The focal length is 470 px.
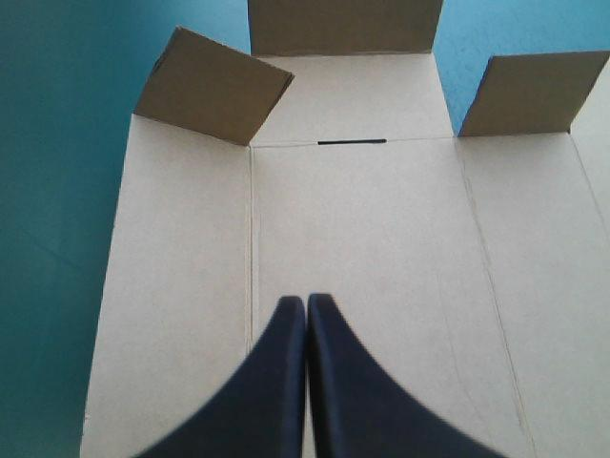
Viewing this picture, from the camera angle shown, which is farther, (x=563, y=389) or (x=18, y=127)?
(x=18, y=127)

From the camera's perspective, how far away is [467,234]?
370 millimetres

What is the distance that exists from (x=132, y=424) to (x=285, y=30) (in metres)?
0.348

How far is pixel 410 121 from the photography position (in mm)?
424

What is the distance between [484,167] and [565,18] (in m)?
0.216

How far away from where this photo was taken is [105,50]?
47.0 centimetres

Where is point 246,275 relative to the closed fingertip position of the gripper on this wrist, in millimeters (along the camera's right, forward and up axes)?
(-43, 233, -21)

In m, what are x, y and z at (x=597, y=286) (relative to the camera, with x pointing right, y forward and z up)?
(0.217, 0.350, -0.060)

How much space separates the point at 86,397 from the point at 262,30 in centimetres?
33.5

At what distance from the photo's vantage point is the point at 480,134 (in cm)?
41.3

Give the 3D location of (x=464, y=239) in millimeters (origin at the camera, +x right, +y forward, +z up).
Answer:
(127, 368, -26)

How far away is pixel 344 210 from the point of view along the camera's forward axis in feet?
1.248

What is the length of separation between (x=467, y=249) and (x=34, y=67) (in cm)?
42.8

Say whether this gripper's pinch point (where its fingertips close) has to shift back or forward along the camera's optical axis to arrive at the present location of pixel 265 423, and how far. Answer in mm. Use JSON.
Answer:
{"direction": "back", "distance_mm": 54}

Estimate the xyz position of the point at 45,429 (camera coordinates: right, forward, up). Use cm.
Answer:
(-16.4, 30.4, -14.4)

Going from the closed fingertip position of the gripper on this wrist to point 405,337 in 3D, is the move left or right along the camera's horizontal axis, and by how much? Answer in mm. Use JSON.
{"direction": "right", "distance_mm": 71}

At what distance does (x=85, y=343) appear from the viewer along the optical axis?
331mm

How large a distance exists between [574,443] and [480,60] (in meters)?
0.333

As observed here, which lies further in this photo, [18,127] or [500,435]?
[18,127]

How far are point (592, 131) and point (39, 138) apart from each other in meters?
0.482

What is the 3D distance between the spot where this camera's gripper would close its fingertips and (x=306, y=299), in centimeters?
22.6

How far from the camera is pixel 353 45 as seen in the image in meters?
0.460

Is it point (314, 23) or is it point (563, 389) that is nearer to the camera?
point (563, 389)

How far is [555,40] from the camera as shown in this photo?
18.62 inches

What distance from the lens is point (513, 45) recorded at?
1.541 ft
